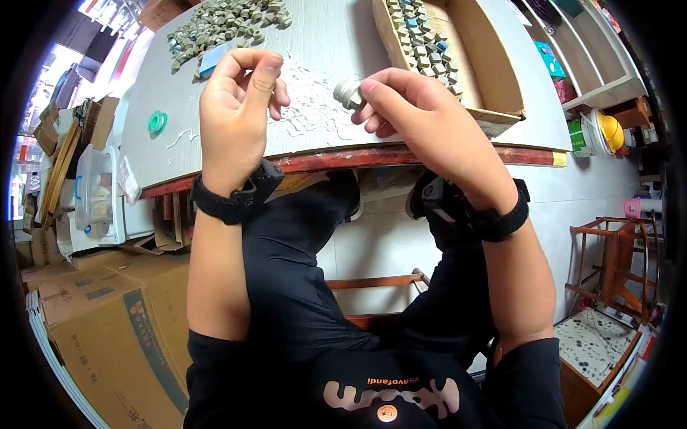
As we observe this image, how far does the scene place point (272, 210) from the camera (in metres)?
0.314

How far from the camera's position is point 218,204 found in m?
0.166

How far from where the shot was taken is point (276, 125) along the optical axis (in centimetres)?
32.9

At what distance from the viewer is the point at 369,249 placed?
0.965 meters

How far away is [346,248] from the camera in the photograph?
3.173ft

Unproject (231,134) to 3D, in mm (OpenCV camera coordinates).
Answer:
(-81, -58, 137)

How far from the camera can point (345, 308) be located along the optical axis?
37.24 inches

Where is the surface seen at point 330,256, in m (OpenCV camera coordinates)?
(-0.060, 0.182, 0.947)

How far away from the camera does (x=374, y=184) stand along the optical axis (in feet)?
2.271

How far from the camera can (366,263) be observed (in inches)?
38.17

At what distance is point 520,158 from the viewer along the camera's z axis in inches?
12.81

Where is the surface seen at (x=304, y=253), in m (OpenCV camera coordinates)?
(-0.058, 0.056, 0.316)
